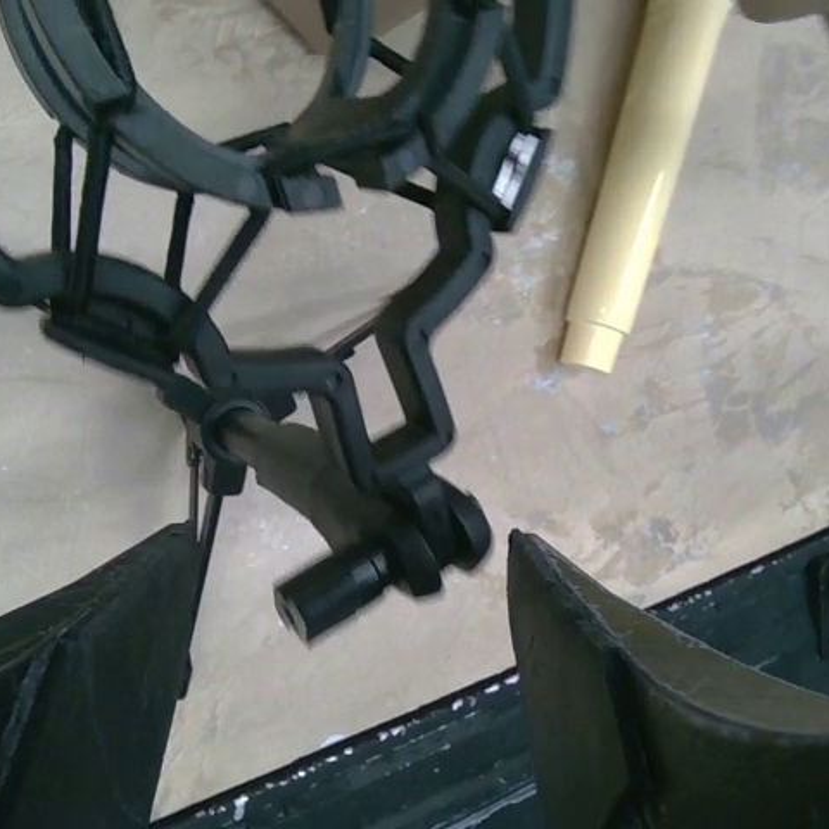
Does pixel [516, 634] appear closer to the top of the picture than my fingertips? no
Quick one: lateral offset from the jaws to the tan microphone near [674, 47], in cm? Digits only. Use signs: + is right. 13.8
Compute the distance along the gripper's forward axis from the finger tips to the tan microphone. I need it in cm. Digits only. 27.1
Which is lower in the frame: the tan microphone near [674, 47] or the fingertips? the fingertips
